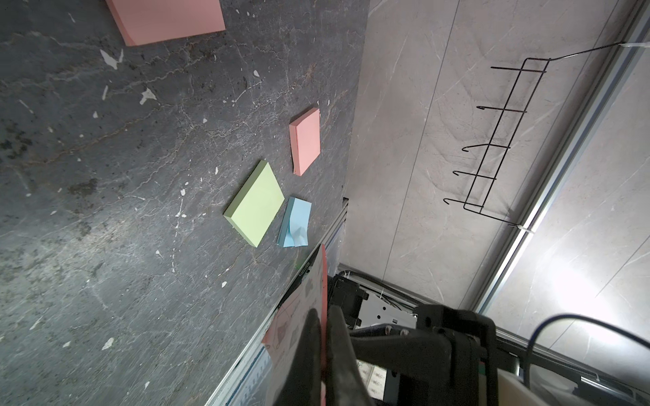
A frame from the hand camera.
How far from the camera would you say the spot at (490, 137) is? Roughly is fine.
546 mm
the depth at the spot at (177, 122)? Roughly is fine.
170 mm
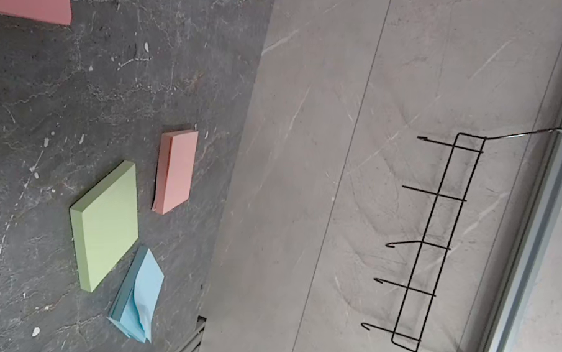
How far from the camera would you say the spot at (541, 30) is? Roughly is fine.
736 mm
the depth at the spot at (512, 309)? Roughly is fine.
700 mm
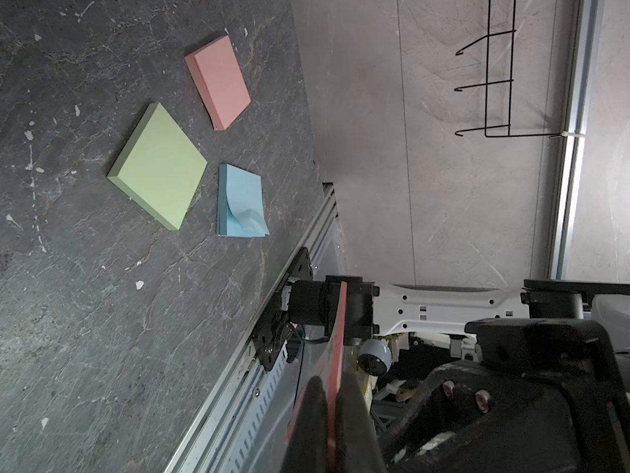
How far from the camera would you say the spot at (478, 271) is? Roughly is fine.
795 mm
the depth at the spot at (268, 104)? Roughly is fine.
500 mm
